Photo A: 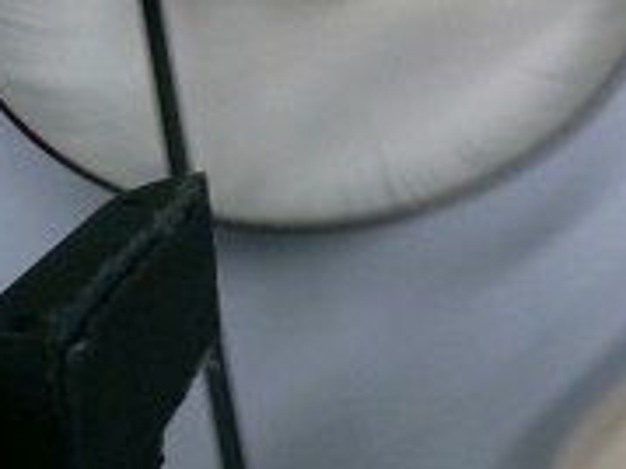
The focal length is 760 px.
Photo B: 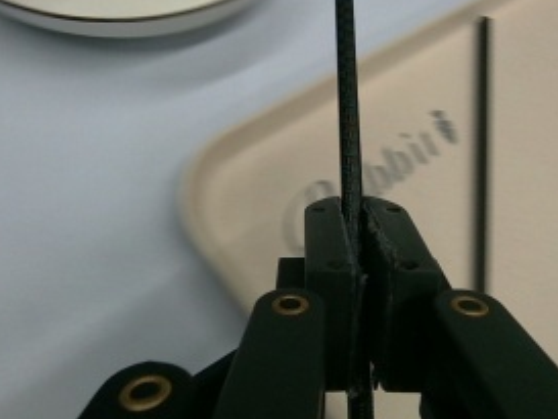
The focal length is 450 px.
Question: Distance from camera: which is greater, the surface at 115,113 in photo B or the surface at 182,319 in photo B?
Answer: The surface at 115,113 in photo B.

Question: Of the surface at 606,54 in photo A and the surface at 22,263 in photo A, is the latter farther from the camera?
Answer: Yes.

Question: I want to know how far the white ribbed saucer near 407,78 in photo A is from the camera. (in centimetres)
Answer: About 19.5 cm.

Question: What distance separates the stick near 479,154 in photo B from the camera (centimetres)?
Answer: About 20.2 cm.

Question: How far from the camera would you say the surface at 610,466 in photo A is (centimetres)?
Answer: About 16.2 cm.

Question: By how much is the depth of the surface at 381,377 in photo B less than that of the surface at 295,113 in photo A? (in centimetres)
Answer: 11.6 cm.

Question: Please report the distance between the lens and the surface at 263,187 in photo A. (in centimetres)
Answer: About 18.9 cm.

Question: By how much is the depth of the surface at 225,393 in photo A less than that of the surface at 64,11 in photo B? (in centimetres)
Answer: 3.2 cm.

